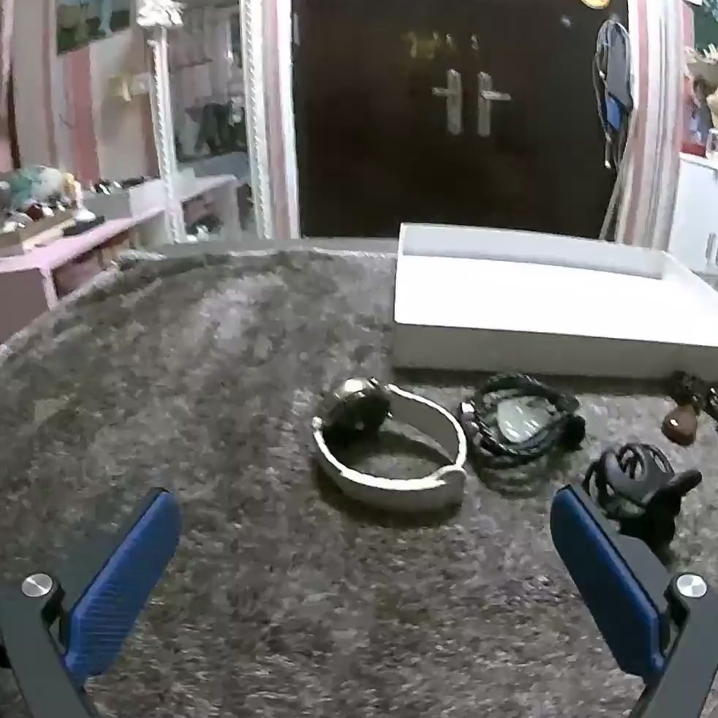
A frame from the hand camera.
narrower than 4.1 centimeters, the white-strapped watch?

no

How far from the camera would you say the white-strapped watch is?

21.9 centimeters

